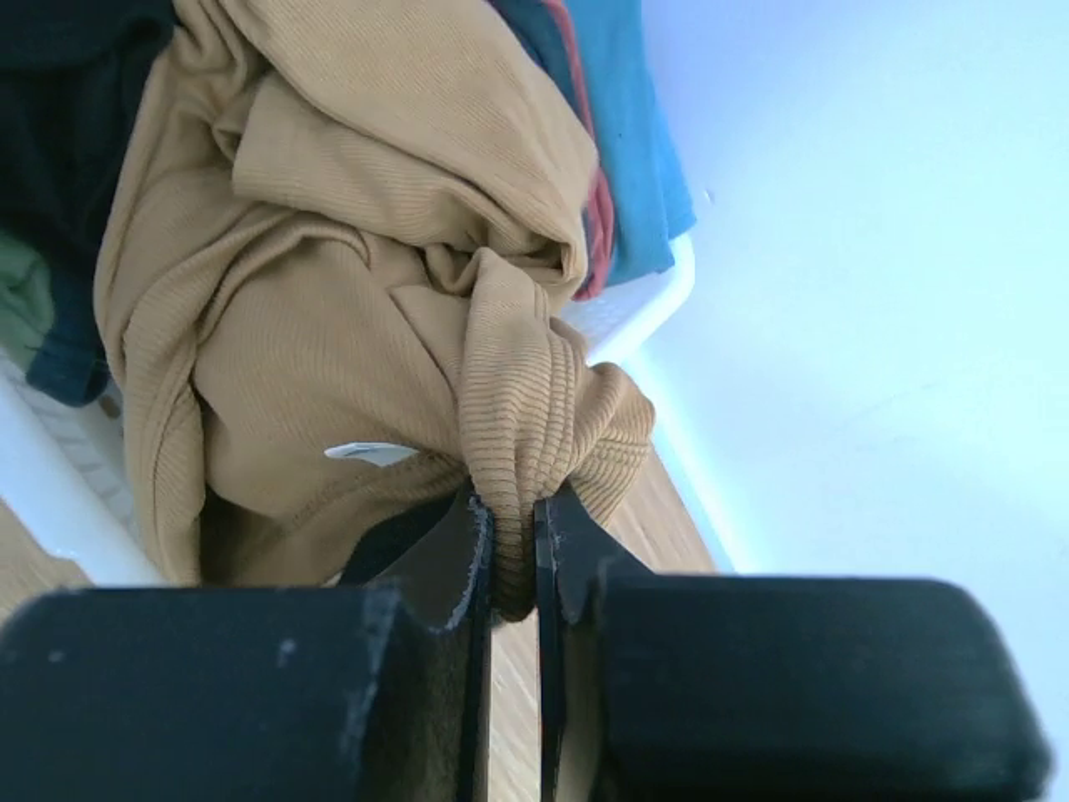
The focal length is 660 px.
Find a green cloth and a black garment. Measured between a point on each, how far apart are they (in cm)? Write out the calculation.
Green cloth: pixel (27, 313), depth ~ 19.2 cm
Black garment: pixel (75, 57), depth ~ 16.4 cm
Difference in the image plane ~ 7.0 cm
Depth difference = 19.2 - 16.4 = 2.8 cm
Distance = sqrt(difference in the image plane**2 + depth difference**2) = sqrt(7.0**2 + 2.8**2) = 7.5 cm
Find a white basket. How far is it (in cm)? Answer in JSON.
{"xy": [64, 488], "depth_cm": 17.2}
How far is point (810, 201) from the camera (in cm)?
38.9
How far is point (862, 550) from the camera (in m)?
0.49
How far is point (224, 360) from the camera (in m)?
0.15
